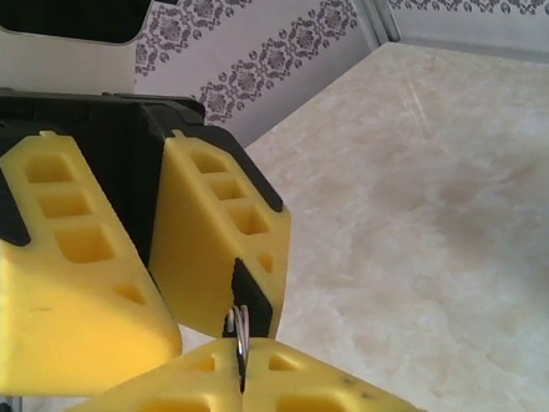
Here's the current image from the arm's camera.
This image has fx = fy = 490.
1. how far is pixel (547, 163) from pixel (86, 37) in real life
About 437 millimetres.
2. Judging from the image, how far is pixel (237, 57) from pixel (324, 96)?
About 148 millimetres.
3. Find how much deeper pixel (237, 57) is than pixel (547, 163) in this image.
About 298 millimetres.
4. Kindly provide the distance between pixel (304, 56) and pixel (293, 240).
About 385 millimetres.
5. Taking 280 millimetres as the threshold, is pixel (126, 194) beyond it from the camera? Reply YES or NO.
NO.
